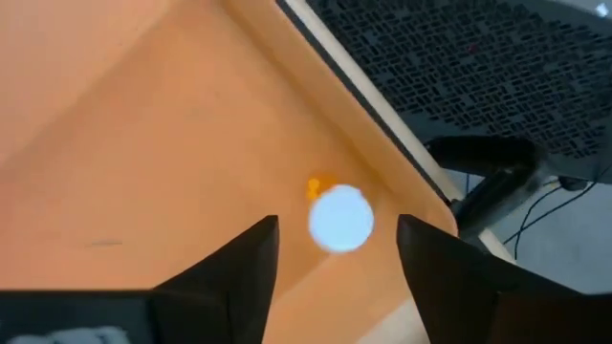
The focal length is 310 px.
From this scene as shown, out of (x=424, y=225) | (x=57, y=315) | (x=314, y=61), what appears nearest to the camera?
(x=57, y=315)

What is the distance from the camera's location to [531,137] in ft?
1.569

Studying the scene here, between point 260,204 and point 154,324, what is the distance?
0.151 meters

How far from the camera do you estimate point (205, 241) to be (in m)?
0.188

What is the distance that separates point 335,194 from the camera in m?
0.126

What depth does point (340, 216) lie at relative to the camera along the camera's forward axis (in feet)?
0.418

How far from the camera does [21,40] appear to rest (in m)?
0.164

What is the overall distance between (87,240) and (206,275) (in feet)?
0.535

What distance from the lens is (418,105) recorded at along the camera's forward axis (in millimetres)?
460

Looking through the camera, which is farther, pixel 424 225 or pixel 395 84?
pixel 395 84

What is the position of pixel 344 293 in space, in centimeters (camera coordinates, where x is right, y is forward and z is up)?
(2.4, 19.9, -7.7)

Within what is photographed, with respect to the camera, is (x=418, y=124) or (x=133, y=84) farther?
(x=418, y=124)

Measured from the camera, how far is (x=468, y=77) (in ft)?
1.505

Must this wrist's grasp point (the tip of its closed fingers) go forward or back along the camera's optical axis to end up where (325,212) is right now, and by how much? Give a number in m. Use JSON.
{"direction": "forward", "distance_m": 0.018}

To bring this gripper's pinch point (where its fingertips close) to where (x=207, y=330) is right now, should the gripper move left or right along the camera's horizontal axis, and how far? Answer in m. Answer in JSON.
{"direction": "left", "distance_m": 0.027}

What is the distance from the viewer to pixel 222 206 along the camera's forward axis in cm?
18.6

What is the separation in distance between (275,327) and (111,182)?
5.26 inches

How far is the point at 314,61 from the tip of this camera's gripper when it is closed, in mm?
63

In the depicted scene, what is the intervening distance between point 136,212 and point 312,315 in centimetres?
12.6

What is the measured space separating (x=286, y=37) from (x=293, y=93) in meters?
0.054

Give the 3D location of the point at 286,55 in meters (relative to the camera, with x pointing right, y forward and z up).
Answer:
(-0.010, 0.145, 0.055)

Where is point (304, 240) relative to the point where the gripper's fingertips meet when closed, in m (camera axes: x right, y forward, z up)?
(-0.012, 0.083, -0.023)

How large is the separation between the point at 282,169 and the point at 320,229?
6.5 cm

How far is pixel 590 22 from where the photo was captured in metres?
0.462

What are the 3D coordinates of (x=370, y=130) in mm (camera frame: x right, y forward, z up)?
(26, 125, 17)

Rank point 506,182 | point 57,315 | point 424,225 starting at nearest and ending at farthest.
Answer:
1. point 57,315
2. point 424,225
3. point 506,182

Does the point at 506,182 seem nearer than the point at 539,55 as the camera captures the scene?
Yes
